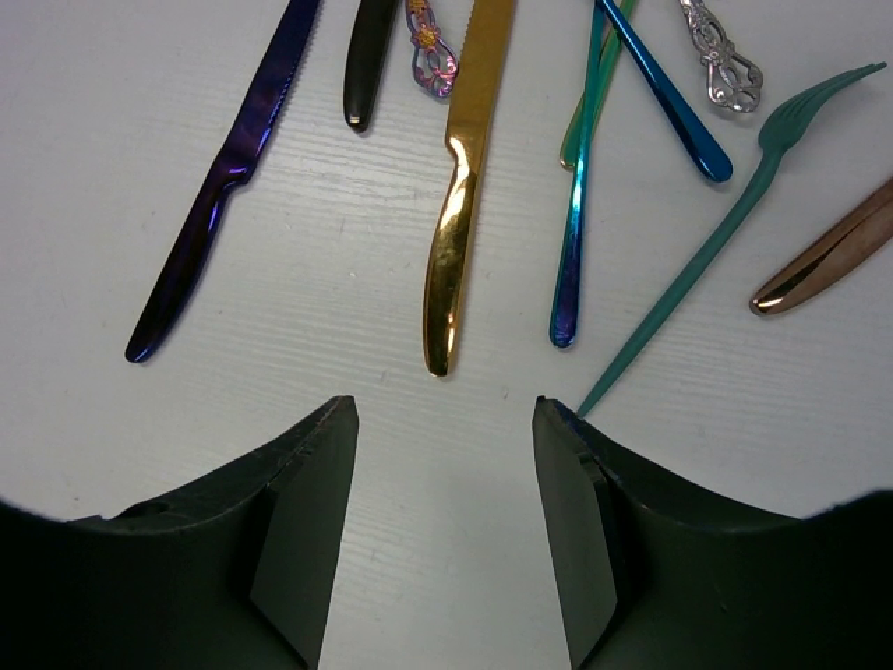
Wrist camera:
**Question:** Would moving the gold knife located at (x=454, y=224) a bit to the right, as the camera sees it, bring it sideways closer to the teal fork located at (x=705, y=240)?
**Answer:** Yes.

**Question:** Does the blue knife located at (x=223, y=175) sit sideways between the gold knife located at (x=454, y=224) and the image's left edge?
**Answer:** Yes.

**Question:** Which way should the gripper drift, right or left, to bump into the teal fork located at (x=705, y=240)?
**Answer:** Right.

